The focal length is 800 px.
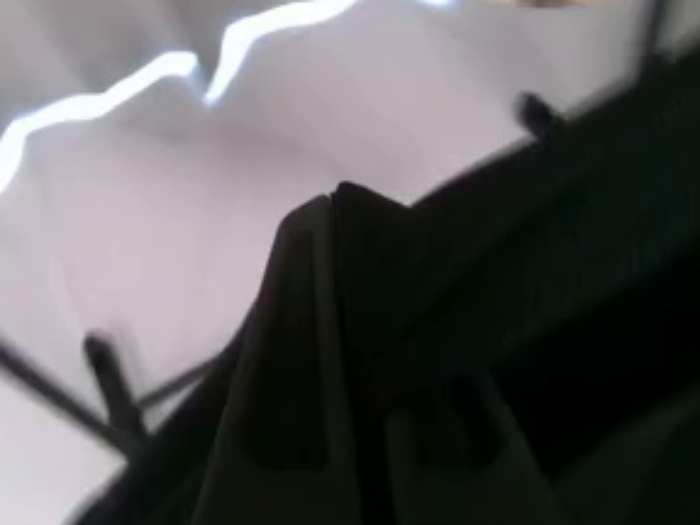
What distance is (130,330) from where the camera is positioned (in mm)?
1121

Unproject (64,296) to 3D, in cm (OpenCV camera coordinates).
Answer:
(-43.0, 5.2, 116.3)

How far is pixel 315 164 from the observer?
121.8cm

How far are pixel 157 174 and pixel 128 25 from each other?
271mm

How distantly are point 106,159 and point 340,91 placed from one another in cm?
39.9

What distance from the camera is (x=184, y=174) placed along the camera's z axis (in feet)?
4.07

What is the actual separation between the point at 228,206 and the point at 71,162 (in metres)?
0.30

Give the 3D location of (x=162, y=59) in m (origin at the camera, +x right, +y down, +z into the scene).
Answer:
(-0.321, -0.346, 1.323)

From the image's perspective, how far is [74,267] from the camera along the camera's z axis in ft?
3.89

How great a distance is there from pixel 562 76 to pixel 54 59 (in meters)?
0.82

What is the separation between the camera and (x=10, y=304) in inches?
45.95

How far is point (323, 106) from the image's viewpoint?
4.154 ft

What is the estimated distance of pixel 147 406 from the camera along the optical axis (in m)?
1.06

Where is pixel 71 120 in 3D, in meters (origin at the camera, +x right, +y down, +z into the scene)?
(-0.480, -0.244, 1.327)

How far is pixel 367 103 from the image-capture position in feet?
4.12

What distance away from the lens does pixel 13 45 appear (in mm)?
1239

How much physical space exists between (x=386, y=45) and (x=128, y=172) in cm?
47.1

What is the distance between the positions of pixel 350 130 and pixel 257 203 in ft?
0.61
